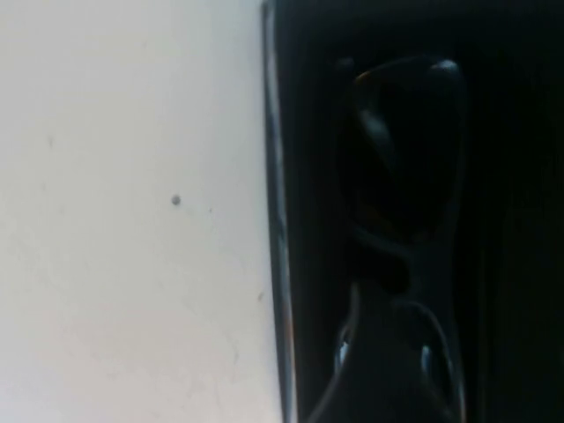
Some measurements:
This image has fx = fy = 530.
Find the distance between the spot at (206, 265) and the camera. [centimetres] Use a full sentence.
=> Seen from the camera, the spot at (206, 265) lies at a depth of 19.1 centimetres.
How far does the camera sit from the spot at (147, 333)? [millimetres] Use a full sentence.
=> The camera is separated from the spot at (147, 333) by 194 millimetres.
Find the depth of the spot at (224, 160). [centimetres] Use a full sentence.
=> The spot at (224, 160) lies at roughly 18.6 centimetres from the camera.
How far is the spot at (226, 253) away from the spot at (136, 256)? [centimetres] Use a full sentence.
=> The straight-line distance between the spot at (226, 253) and the spot at (136, 256) is 3.2 centimetres.
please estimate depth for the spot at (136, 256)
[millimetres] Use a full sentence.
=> From the lens, the spot at (136, 256) is about 191 millimetres away.
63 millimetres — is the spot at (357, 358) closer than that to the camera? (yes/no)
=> No.
